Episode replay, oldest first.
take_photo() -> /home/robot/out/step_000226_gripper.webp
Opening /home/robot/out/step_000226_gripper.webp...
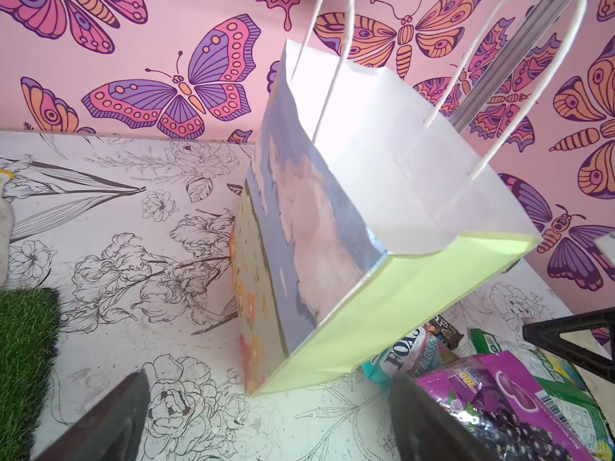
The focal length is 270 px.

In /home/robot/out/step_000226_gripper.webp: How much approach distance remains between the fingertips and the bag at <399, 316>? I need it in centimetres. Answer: around 7.4 centimeters
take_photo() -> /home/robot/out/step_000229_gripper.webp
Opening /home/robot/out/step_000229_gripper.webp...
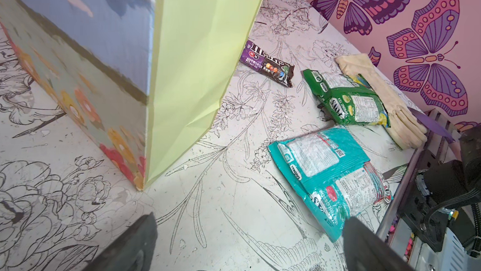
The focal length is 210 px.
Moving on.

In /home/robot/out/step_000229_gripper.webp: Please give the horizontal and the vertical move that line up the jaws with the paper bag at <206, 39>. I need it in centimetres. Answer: left 2.7 centimeters, then up 6.5 centimeters
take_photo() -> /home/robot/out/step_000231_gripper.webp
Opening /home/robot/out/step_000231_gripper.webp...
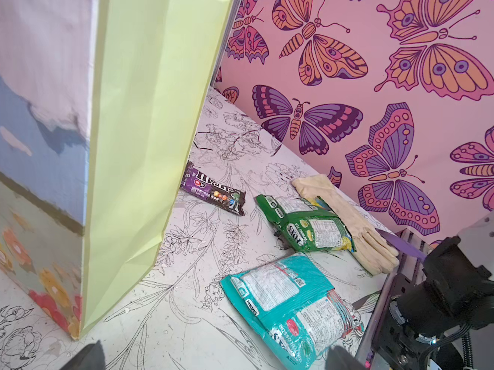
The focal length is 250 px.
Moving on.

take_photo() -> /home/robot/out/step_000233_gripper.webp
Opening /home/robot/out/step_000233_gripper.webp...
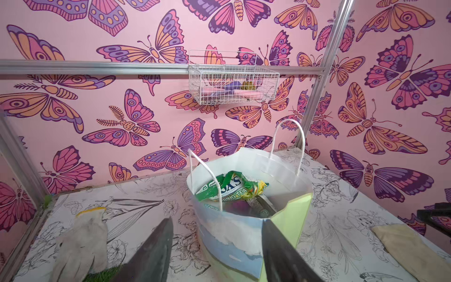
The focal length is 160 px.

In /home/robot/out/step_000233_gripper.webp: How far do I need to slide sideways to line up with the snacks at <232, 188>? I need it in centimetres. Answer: right 3.0 centimeters
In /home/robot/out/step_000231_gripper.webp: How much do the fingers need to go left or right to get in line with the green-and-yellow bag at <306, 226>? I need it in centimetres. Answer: right 15.2 centimeters
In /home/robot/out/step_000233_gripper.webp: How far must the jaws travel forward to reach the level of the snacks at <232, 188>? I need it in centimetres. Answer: around 19.4 centimeters
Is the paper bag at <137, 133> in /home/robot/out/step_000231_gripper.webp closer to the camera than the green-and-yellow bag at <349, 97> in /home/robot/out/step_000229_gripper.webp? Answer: yes
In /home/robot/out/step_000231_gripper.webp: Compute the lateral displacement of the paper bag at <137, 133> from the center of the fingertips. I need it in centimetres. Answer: left 4.3 centimeters
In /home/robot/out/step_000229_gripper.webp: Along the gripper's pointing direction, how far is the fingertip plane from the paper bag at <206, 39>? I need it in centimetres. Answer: around 7.2 centimeters
